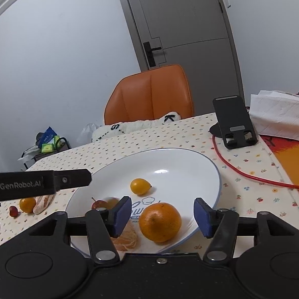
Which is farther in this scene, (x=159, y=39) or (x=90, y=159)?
(x=159, y=39)

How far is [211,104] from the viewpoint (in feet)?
5.525

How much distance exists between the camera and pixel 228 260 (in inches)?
2.00

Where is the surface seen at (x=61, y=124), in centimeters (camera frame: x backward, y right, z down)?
(-191.3, -96.6, -27.9)

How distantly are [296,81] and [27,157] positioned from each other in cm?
245.8

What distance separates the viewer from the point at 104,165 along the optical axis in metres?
0.420

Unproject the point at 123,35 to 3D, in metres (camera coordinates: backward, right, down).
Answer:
(-1.484, -0.251, -1.025)

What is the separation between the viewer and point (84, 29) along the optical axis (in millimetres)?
1463

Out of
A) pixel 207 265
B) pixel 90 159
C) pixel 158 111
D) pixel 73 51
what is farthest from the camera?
pixel 73 51

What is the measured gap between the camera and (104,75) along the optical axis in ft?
5.451

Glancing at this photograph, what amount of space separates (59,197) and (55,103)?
178.5cm

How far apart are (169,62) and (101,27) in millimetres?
732

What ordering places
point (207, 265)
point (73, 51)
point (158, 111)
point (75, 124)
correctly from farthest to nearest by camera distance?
point (75, 124) → point (73, 51) → point (158, 111) → point (207, 265)

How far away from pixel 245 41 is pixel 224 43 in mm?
274

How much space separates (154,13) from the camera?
1358mm

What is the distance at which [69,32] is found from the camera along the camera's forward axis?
4.844 feet

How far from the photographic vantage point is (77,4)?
4.392 ft

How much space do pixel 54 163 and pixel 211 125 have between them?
473 mm

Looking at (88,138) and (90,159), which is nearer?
(90,159)

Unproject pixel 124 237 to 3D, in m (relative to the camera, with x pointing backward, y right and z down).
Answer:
(-0.188, -0.028, 0.094)

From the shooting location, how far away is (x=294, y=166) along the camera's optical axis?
0.727ft

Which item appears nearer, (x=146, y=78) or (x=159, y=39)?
(x=146, y=78)

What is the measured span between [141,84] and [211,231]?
860 millimetres
